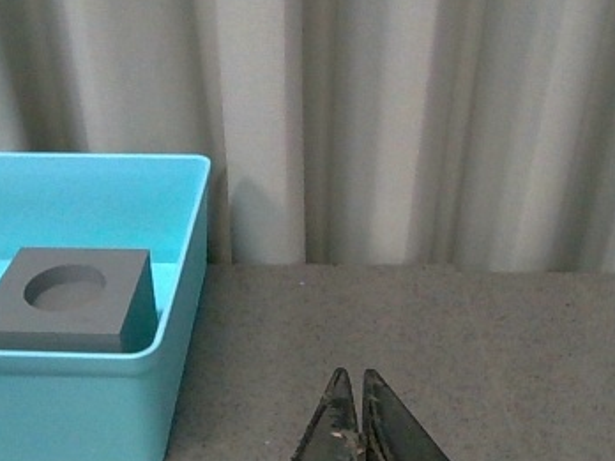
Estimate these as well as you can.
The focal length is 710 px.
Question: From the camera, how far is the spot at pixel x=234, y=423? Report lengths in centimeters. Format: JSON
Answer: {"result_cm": 44.8}

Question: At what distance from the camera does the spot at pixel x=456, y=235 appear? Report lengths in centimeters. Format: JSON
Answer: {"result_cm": 65.0}

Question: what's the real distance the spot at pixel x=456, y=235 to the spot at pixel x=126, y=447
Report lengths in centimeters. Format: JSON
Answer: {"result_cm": 36.9}

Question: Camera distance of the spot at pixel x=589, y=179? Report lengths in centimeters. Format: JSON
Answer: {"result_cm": 61.0}

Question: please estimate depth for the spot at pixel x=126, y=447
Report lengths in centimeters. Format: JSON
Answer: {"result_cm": 39.3}

